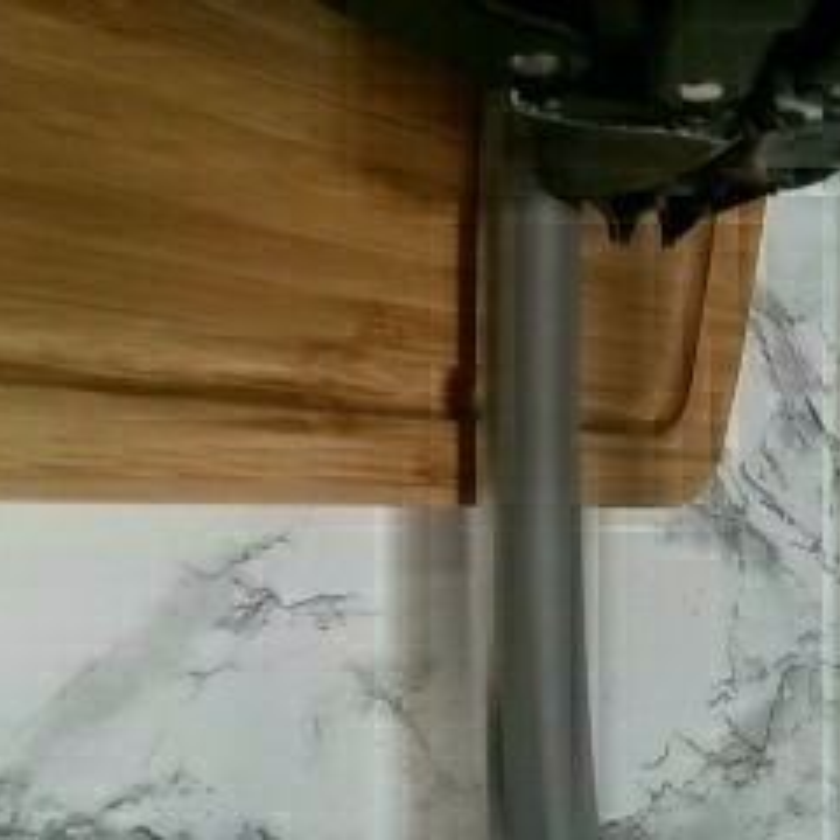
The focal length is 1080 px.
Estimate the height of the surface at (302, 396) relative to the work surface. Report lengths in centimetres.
About 1.8 cm.
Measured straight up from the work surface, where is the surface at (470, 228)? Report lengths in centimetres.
About 1.8 cm.
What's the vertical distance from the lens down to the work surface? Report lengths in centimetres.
About 15.9 cm.
